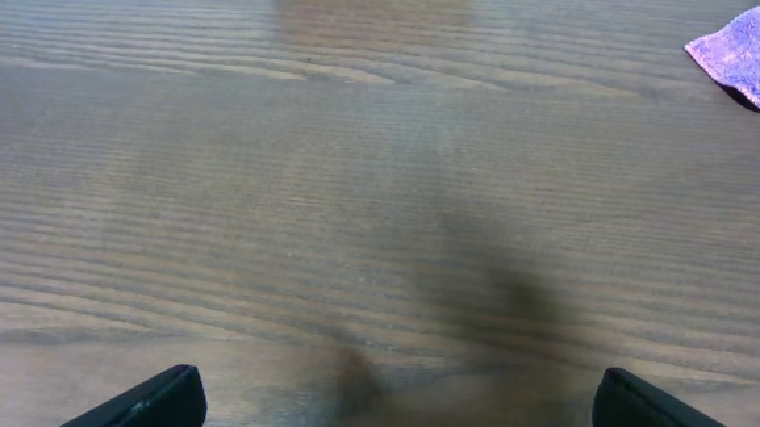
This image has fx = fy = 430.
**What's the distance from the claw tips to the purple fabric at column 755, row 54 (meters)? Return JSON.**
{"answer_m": 0.338}

